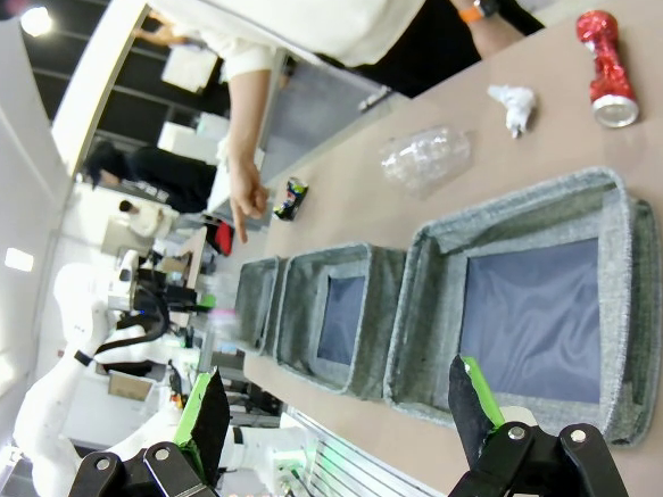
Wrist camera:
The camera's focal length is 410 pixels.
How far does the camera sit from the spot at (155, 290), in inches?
Close to 31.4 in.
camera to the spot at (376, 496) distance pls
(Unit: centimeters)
Somewhere near 72.9 cm.
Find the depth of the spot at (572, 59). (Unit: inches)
Roughly 16.1 in from the viewpoint.
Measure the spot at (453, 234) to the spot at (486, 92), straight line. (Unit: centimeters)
Straight line: 23.5 cm.
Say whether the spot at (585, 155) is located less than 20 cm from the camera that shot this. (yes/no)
No
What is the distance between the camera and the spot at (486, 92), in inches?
21.3 in, roughly.
